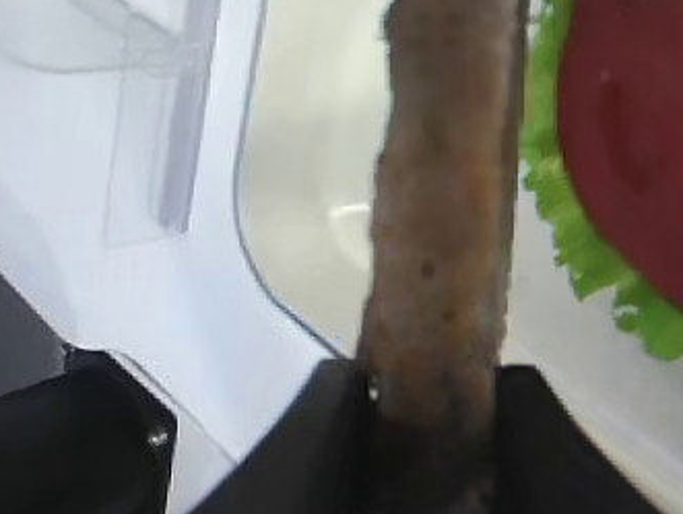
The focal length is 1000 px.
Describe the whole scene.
A gripper is holding a rough brown piece that looks like a meat patty seen edge-on. To the right is a red, rounded piece resting on a frilly green lettuce leaf. Behind them are pale containers or trays, a white surface and some clear plastic.
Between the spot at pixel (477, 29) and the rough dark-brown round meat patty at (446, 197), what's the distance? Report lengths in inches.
0.7 inches
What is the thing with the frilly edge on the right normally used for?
Eating, or pretend food
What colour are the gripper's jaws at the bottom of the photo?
The gripper's jaws are black.
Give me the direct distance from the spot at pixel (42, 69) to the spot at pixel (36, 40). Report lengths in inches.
0.5 inches
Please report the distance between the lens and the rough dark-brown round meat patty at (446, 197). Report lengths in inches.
3.9 inches
